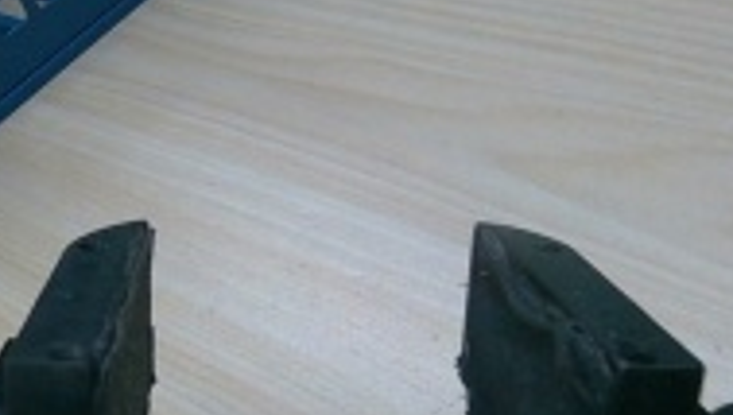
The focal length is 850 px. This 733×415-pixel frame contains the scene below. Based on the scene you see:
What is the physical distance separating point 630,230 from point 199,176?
118mm

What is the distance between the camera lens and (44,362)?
6.7cm

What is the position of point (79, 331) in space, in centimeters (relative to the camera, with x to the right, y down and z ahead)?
(-2.5, 1.1, 7.2)

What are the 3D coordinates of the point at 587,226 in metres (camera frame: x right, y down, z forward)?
(0.053, 0.005, 0.218)

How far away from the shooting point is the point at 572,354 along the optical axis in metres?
0.077

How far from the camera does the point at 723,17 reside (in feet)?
0.884

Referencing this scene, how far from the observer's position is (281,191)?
9.42 inches

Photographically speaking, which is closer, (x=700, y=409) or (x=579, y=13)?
(x=700, y=409)

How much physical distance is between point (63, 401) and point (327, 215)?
6.49 inches

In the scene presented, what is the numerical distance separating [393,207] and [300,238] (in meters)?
0.026

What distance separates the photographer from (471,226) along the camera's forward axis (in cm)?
22.2

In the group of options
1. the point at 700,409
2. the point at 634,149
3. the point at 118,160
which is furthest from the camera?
the point at 118,160

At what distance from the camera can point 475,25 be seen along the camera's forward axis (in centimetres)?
28.3

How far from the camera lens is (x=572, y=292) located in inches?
3.31

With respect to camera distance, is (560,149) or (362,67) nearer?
(560,149)

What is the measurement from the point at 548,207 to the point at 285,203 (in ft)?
0.228

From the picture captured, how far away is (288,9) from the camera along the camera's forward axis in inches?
11.97

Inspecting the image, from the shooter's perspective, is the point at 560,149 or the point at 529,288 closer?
the point at 529,288

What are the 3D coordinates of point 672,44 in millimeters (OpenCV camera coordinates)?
(88, -47, 263)

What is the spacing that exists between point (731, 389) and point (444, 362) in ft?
0.189

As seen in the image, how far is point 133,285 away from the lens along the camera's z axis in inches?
3.23

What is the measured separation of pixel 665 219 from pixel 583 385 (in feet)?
0.500

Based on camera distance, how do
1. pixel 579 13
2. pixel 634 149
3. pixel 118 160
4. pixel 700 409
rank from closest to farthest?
pixel 700 409
pixel 634 149
pixel 118 160
pixel 579 13
